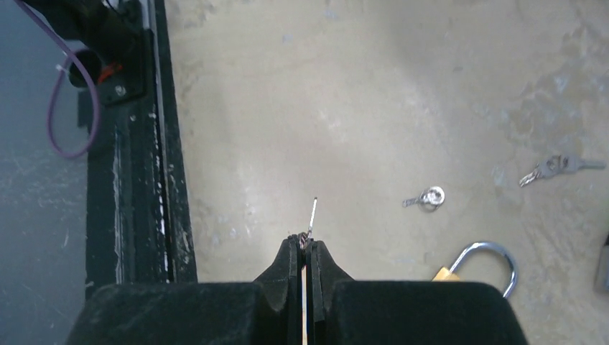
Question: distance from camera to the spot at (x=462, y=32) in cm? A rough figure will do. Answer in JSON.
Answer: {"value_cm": 39}

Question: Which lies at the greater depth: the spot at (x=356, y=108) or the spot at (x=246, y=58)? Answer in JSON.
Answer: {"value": "spot at (x=246, y=58)"}

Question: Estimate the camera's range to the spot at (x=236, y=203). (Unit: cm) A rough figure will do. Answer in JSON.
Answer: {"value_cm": 38}

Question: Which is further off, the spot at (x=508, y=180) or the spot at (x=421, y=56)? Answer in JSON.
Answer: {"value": "spot at (x=421, y=56)"}

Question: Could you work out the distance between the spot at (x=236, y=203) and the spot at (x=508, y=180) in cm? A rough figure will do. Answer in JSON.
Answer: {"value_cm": 31}

